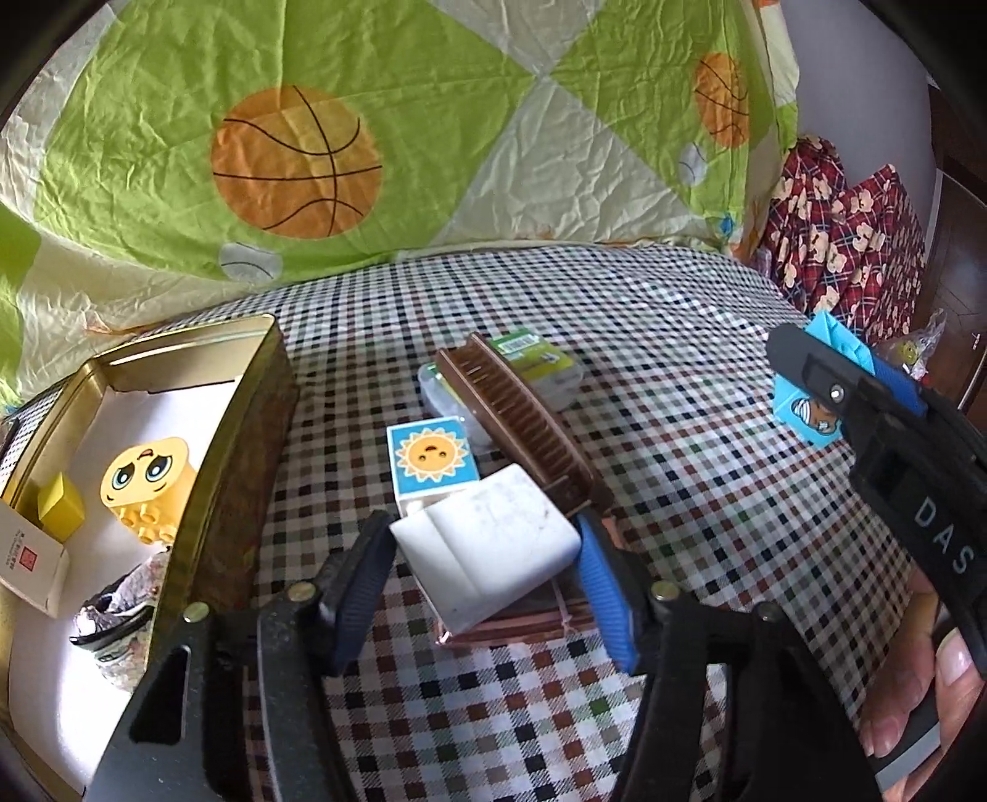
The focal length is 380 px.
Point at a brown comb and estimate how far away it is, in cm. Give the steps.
Location: (525, 420)
Edge pixels: (500, 450), (548, 409)
Size in the image = √((548 - 500)² + (450 - 409)²) = 63 px
Physical size ≈ 2.7 cm
Distance from the camera = focal length · physical size / size in the image = 380 · 2.7 / 63 = 16.3 cm
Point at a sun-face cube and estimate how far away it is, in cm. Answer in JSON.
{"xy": [432, 460], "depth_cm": 14.0}
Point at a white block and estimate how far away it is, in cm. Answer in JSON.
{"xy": [488, 553], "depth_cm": 10.1}
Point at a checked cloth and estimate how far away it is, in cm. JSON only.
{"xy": [648, 383], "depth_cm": 22.7}
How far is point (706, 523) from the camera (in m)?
0.15
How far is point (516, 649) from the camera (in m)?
0.12
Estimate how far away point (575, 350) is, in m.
0.25
